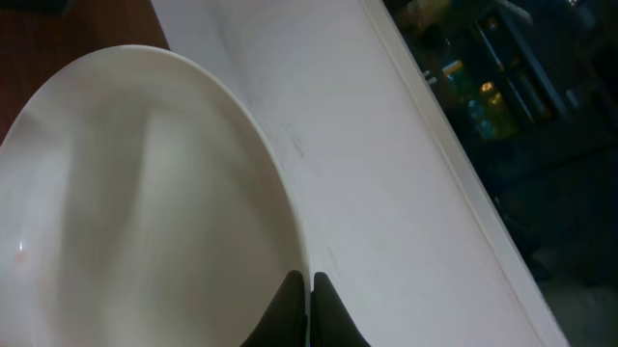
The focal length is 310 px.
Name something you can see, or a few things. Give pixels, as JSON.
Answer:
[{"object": "plate", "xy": [146, 193]}]

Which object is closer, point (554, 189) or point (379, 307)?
point (379, 307)

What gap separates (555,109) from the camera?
1.842 metres

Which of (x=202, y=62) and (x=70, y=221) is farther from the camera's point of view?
(x=202, y=62)

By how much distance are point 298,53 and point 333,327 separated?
1.742ft

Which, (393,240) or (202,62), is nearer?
(393,240)

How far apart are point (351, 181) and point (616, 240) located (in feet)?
6.831

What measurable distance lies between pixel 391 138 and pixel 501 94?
1.913 metres

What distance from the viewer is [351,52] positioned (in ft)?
1.626

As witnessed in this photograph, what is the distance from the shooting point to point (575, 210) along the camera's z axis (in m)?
1.796

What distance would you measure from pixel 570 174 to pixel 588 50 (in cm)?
71.4

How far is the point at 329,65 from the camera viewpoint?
513 millimetres

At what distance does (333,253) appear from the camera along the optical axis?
519mm

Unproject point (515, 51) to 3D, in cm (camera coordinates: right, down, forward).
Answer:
(129.8, -75.1, 192.5)

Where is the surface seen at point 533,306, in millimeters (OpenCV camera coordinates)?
(293, 174, 400)

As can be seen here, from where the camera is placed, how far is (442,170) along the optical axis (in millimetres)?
442

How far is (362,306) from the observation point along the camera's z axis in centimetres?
49.9

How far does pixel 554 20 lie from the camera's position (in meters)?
1.831
